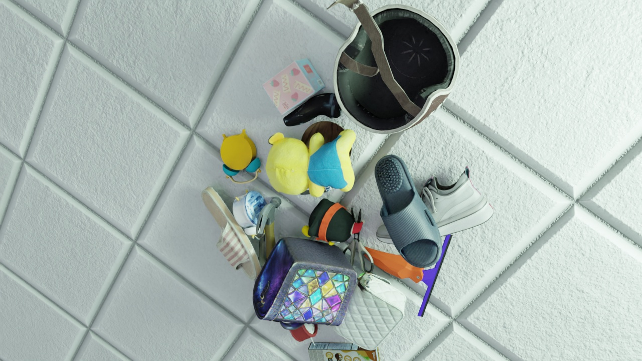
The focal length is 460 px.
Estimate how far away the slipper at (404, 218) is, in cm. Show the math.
Opposite edges: (377, 161), (431, 266)
True size across the line of sight: about 25.1 cm
Apparent size = sqrt((431 - 377)^2 + (266 - 161)^2) = 118 px
Depth = focal length * true size / apparent size = 460 * 25.1 / 118 = 97.8 cm
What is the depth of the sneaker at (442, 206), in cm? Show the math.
Opposite edges: (376, 233), (487, 199)
True size across the line of sight: about 25.9 cm
Apparent size = sqrt((487 - 376)^2 + (233 - 199)^2) = 116 px
Depth = focal length * true size / apparent size = 460 * 25.9 / 116 = 102.7 cm
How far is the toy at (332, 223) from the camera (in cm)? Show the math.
Opposite edges: (310, 215), (359, 232)
True size across the line of sight: about 12.3 cm
Apparent size = sqrt((359 - 310)^2 + (232 - 215)^2) = 52 px
Depth = focal length * true size / apparent size = 460 * 12.3 / 52 = 108.8 cm
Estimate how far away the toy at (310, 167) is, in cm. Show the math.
Opposite edges: (265, 165), (352, 166)
True size across the line of sight: about 19.3 cm
Apparent size = sqrt((352 - 265)^2 + (166 - 165)^2) = 87 px
Depth = focal length * true size / apparent size = 460 * 19.3 / 87 = 102.0 cm
